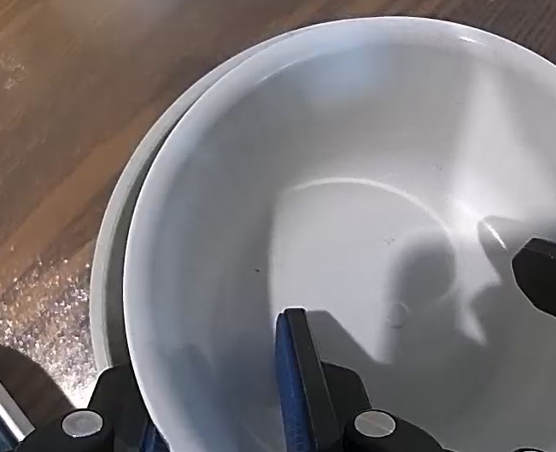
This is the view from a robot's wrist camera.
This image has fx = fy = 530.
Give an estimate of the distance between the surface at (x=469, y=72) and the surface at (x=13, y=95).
Roughly 0.185m.

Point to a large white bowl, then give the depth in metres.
(x=375, y=202), 0.141m

